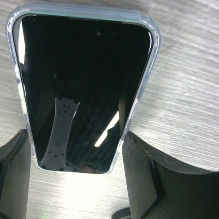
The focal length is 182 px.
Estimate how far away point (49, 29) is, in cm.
8.2
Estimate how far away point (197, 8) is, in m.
0.088
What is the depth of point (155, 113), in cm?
13.6
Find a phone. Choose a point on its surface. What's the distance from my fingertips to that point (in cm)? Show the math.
Where the fingertips would meet: pixel (78, 133), depth ≈ 14.9 cm
Phone: pixel (82, 83), depth ≈ 10.1 cm
Forward = object depth - fingertip depth = 10.1 - 14.9 = -4.8 cm
Right of the fingertips ≈ 0.3 cm
Down from the fingertips ≈ -3.4 cm
Straight-line distance = sqrt(forward^2 + right^2 + down^2) = sqrt((-4.8)^2 + 0.3^2 + (-3.4)^2) = 5.9 cm
